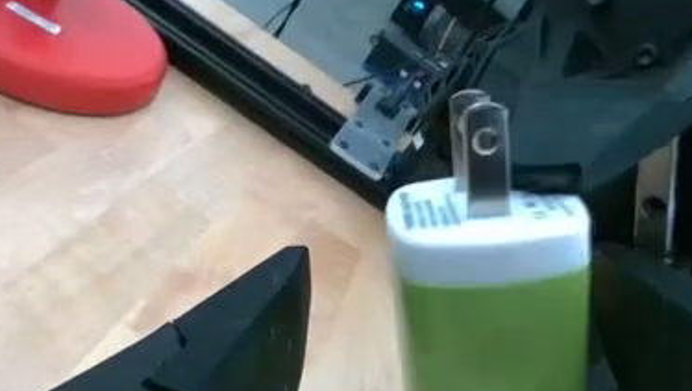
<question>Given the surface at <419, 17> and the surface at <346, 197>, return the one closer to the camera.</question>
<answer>The surface at <346, 197>.</answer>
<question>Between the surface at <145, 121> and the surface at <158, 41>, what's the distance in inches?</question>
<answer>3 inches.</answer>
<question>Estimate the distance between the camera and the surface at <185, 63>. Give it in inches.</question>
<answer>19 inches.</answer>
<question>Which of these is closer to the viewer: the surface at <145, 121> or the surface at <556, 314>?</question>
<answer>The surface at <556, 314>.</answer>
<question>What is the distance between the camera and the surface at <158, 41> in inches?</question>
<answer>18 inches.</answer>
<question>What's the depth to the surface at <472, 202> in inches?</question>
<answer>4 inches.</answer>
